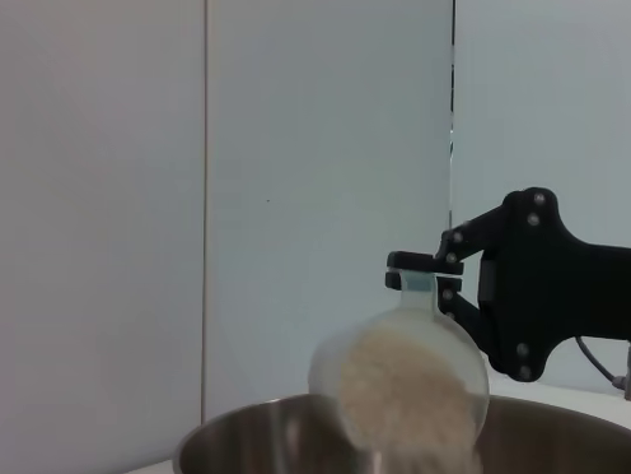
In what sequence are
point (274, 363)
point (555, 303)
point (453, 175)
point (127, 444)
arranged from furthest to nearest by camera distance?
point (453, 175), point (274, 363), point (127, 444), point (555, 303)

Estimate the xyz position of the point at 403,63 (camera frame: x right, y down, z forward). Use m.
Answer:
(0.100, -0.197, 0.874)

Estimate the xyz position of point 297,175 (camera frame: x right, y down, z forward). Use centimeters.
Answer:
(-1.8, -6.0, 74.4)

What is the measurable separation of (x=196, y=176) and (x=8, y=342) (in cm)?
20.1

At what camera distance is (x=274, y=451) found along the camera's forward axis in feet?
1.341

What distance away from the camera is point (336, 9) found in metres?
0.783

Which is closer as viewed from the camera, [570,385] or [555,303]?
[555,303]

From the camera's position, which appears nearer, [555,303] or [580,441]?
[555,303]

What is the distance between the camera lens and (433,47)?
0.917 meters

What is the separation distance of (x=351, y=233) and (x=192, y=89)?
0.248 m

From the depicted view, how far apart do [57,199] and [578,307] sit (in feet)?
1.205

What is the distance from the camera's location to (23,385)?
540mm

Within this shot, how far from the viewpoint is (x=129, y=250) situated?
0.601 meters

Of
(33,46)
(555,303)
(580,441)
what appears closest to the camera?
(555,303)

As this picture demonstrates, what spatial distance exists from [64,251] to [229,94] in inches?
8.09

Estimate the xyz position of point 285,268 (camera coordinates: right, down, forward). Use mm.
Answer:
(-28, 30, 735)

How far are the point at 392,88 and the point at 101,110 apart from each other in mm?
377

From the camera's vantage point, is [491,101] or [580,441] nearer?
[580,441]

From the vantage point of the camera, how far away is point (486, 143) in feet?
3.034

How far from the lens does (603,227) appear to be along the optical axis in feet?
2.763

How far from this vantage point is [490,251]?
1.194ft

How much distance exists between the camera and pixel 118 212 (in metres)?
0.592

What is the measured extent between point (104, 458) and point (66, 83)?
277mm
